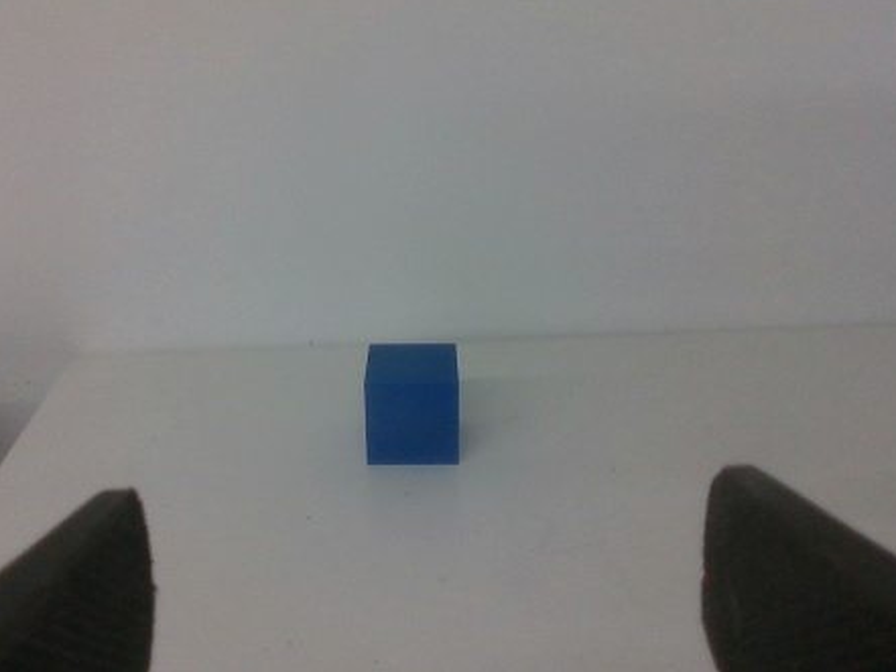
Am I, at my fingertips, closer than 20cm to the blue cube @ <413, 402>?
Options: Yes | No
No
